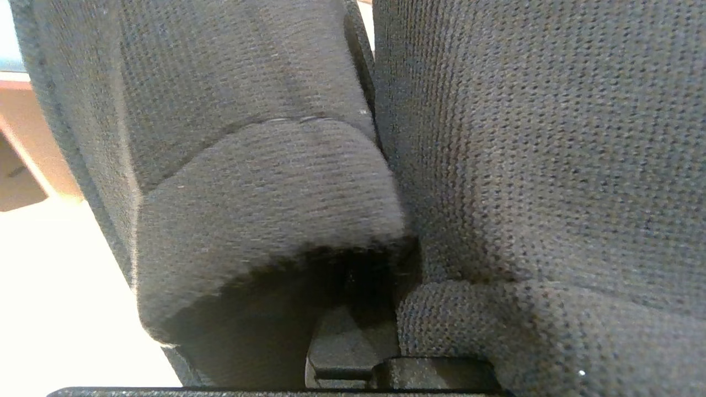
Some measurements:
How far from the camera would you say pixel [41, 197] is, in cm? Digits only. 87.8
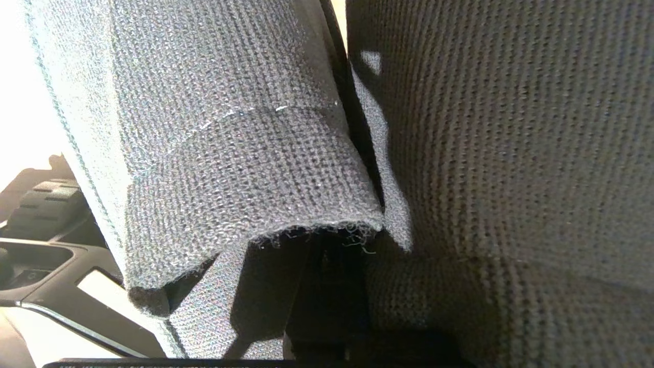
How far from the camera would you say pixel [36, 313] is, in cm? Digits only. 23.4
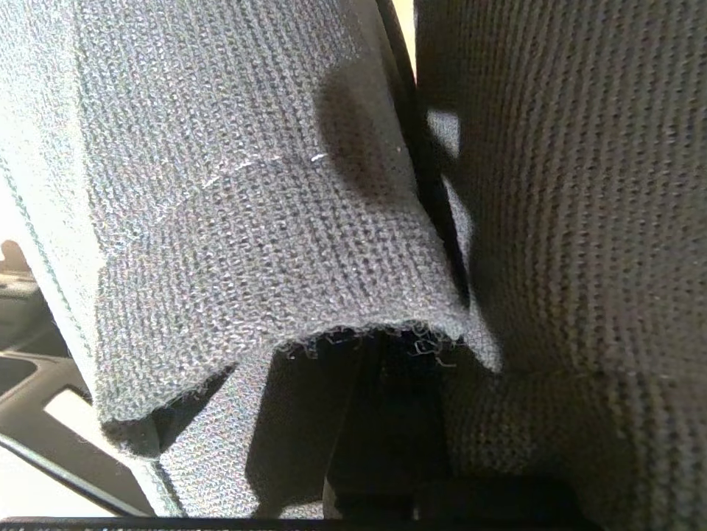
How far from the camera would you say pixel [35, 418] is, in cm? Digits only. 27.2
